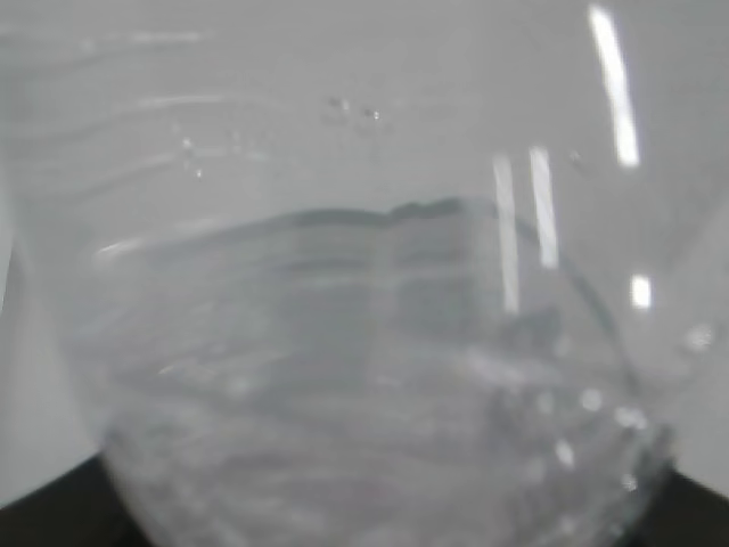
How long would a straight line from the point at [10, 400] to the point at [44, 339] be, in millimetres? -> 47 mm
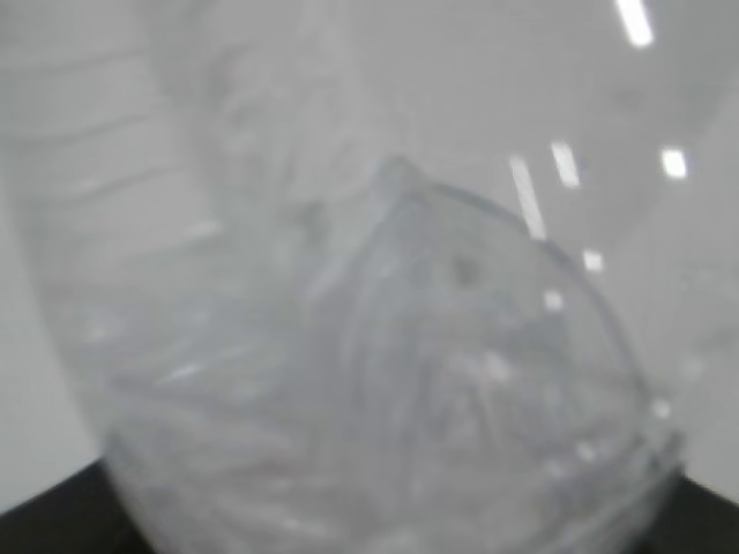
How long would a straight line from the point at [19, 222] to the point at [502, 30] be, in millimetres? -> 310 mm
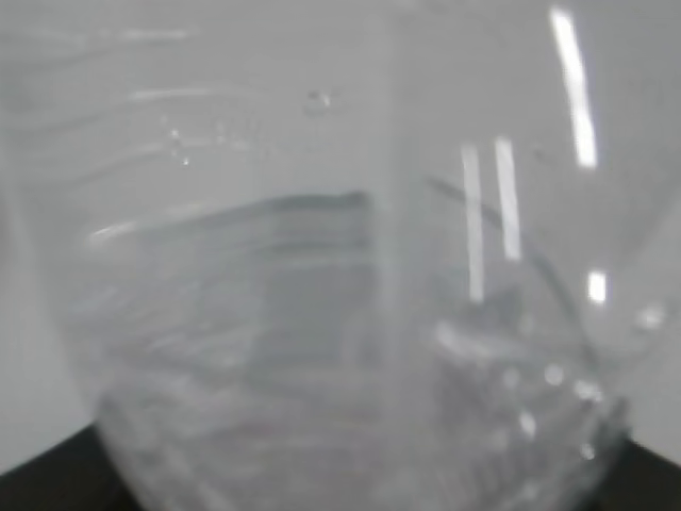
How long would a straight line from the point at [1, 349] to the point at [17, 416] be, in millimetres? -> 45 mm
